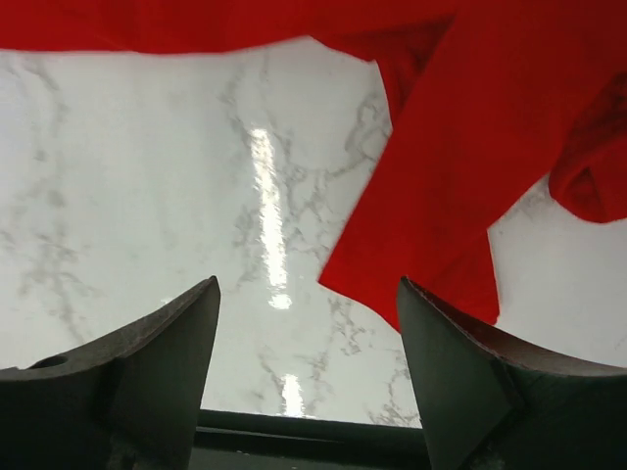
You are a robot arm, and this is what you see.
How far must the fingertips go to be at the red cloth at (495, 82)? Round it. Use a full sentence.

The distance from the fingertips to the red cloth at (495, 82) is 12 cm.

